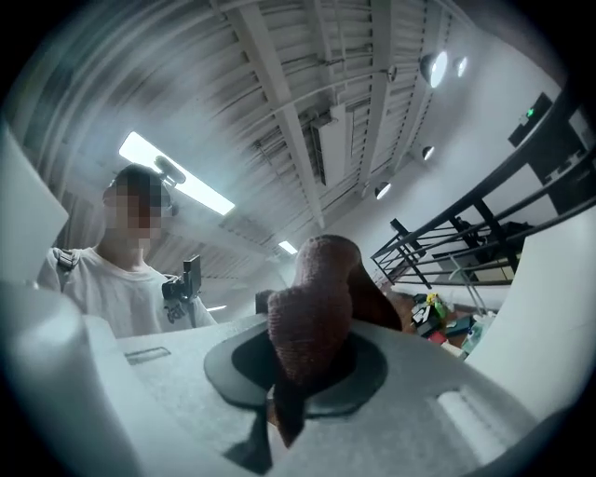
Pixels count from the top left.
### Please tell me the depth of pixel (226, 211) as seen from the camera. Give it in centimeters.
146 cm

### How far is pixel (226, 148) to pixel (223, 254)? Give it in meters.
2.42 m

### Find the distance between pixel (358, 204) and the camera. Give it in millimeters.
4682 mm

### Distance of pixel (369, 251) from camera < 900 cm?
yes

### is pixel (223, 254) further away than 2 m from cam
yes

